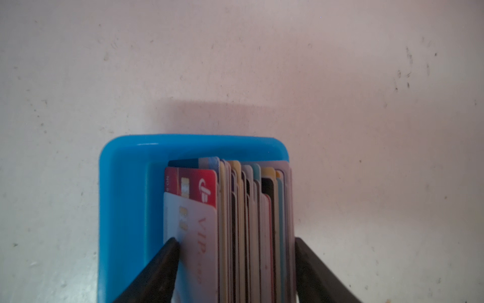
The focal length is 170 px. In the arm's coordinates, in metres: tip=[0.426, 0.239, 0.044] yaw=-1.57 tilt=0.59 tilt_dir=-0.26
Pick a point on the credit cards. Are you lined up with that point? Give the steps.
Credit cards: pixel (236, 209)
Where the gripper would land: (230, 247)
Gap right in the picture ≈ 0.000 m
Gap up in the picture ≈ 0.023 m
Picture right, in the arm's axes = (cos(yaw), sin(yaw)) = (cos(-1.57), sin(-1.57)) = (0.001, -1.000)
Picture up, in the arm's axes = (-sin(yaw), cos(yaw)) = (1.000, 0.001)
Move = gap right · picture right + gap up · picture up = 0.000 · (0.001, -1.000) + 0.023 · (1.000, 0.001) = (0.023, 0.000) m
Goal = tip + move = (0.426, 0.239) + (0.023, 0.000) = (0.449, 0.239) m
Length of the move = √(0.023² + 0.000²) = 0.023 m
Lined up (within 0.02 m)? 0.023 ≥ 0.02, so no
